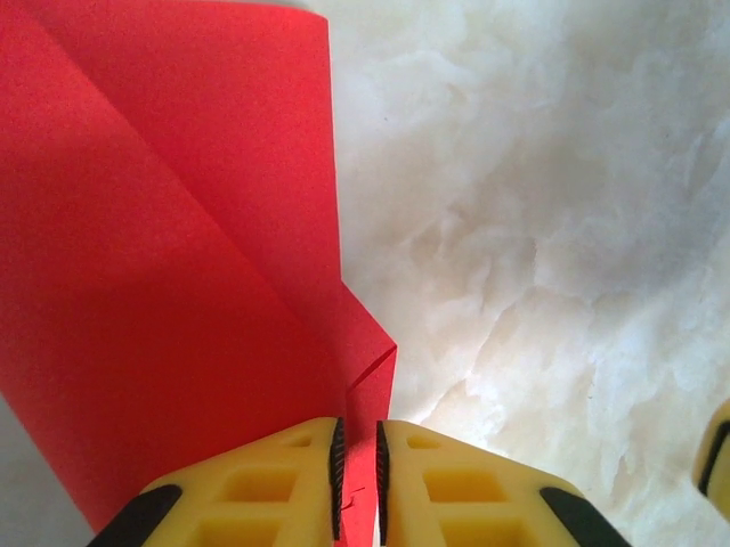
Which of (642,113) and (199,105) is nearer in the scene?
(199,105)

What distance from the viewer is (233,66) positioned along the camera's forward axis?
0.243ft

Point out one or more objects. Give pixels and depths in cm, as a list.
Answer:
- bright red folded paper plane (171, 284): 7.5 cm

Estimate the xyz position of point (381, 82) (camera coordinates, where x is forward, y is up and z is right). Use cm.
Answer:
(8.9, 3.9, 0.5)

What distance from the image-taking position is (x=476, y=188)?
0.347 ft

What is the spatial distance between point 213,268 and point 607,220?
4.49 inches

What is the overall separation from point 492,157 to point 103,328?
89 mm

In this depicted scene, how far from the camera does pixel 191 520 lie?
0.056 meters

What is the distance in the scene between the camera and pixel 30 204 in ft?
0.209

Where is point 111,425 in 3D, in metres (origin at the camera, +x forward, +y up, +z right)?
(0.074, -0.025, -0.041)

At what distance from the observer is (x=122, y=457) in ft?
0.247

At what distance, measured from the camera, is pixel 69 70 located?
64 millimetres

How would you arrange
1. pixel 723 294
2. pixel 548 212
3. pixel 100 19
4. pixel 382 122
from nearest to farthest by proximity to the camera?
pixel 100 19, pixel 382 122, pixel 548 212, pixel 723 294

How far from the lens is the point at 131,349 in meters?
0.074

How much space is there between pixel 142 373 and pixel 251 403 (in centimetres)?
2.1

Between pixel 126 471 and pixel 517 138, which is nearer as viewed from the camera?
pixel 126 471

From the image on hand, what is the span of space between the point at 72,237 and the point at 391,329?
63 millimetres

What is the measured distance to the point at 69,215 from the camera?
0.066 m
